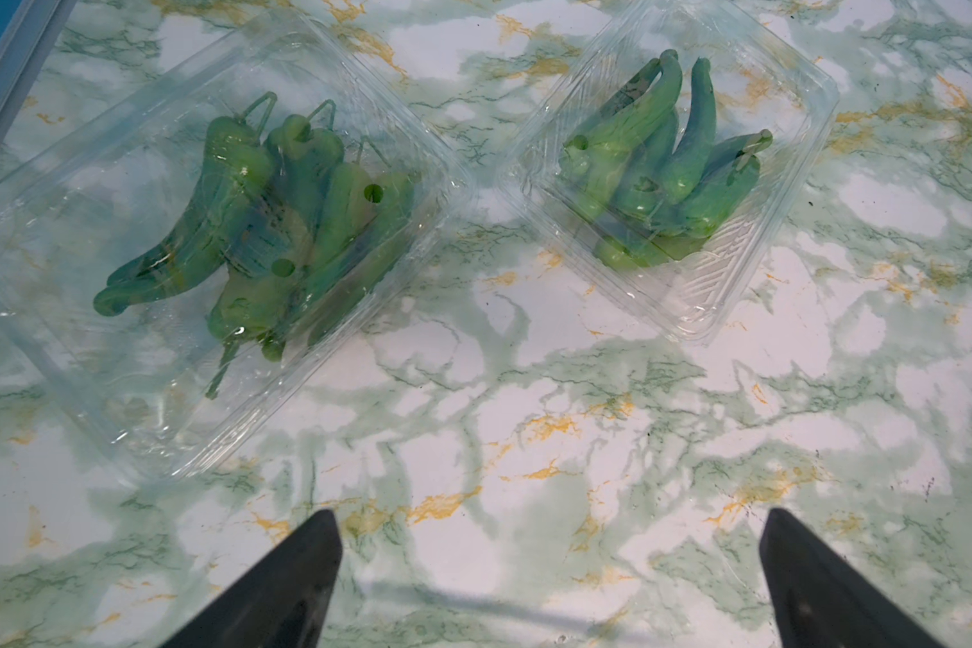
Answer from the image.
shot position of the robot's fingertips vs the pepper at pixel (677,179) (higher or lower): Lower.
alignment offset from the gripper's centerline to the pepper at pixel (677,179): 7.3 cm to the right / 3.3 cm up.
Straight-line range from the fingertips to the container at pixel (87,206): 29.6 cm.
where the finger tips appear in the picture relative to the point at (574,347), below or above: Below.
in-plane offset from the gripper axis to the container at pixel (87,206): 24.5 cm to the left / 2.1 cm up.
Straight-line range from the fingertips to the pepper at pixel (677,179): 18.7 cm.
